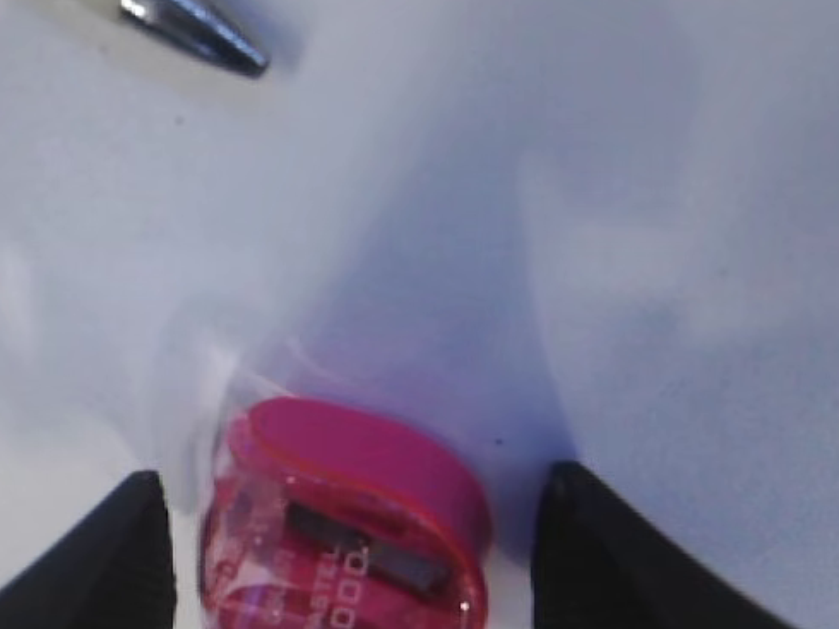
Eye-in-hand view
From the fingertips, the distance to the pencil sharpener comes to 0.5 in.
